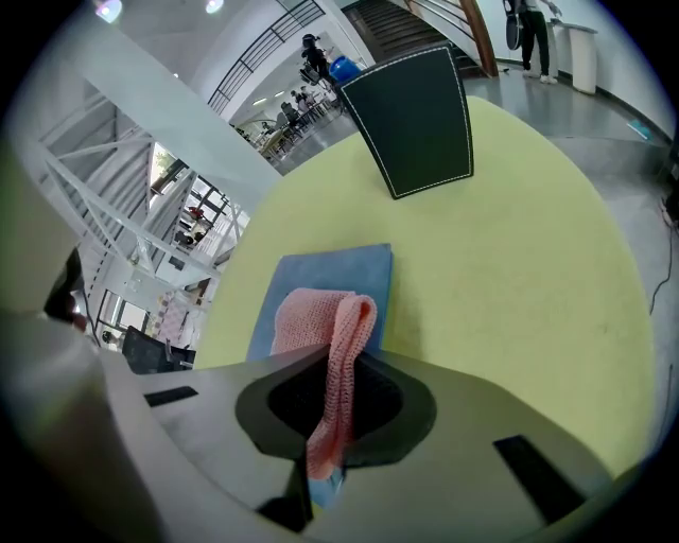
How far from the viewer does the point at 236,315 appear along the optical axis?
233mm

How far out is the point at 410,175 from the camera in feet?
0.422

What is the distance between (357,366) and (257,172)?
1.077 metres

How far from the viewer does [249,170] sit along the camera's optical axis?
772 millimetres

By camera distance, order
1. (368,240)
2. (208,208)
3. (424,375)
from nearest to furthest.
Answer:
(424,375)
(368,240)
(208,208)

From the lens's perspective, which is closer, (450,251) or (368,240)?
(450,251)

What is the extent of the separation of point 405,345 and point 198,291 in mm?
4258

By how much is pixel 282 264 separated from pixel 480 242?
0.203 meters

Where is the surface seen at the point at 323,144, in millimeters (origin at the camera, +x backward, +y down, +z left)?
(-1809, -1614, 243)

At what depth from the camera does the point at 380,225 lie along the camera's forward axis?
0.154 meters

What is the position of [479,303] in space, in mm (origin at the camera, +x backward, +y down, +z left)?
(-81, 23, -86)

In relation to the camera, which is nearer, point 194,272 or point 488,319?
point 488,319

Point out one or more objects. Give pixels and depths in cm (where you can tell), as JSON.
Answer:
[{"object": "cloth", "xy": [313, 315]}, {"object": "notebook", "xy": [367, 269], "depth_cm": 12.4}]

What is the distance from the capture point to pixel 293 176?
38.6cm

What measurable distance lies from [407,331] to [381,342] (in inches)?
0.76

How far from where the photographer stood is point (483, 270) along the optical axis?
8.7cm

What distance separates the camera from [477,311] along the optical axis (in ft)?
0.262

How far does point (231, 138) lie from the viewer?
0.644 metres
